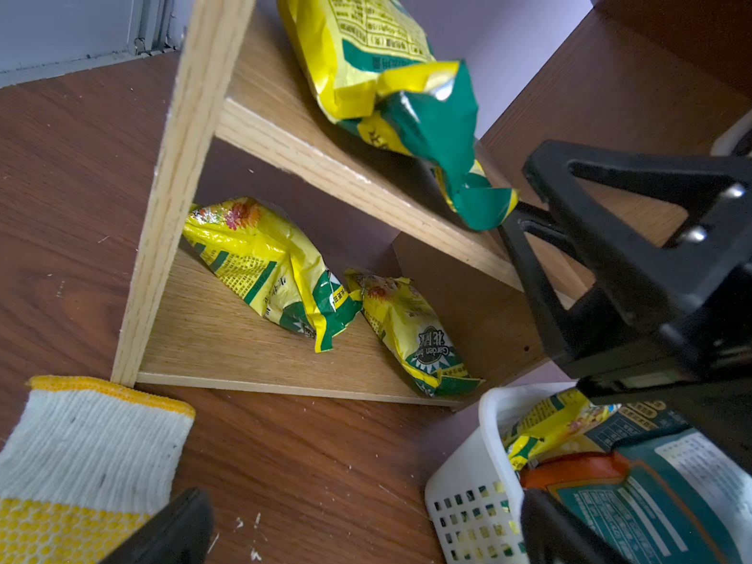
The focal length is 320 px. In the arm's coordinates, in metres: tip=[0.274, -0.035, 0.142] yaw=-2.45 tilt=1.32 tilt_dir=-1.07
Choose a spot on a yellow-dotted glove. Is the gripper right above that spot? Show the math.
Yellow-dotted glove: pixel (50, 462)
Spot straight below the gripper: (215, 560)
Error right in the picture ~ -0.087 m
Error up in the picture ~ 0.025 m
Picture right, in the arm's axes = (cos(yaw), sin(yaw)) = (cos(-2.45), sin(-2.45)) = (-0.770, -0.638)
Picture up, in the arm's axes = (-sin(yaw), cos(yaw)) = (0.638, -0.770)
Move = error right * picture right + error up * picture up = -0.087 * (-0.770, -0.638) + 0.025 * (0.638, -0.770) = (0.083, 0.036) m
Target = tip + move = (0.274, -0.035) + (0.083, 0.036) = (0.357, 0.001) m
Length of the move = sqrt(0.083**2 + 0.036**2) = 0.090 m
Lined up (within 0.02 m)? 0.090 >= 0.02, so no
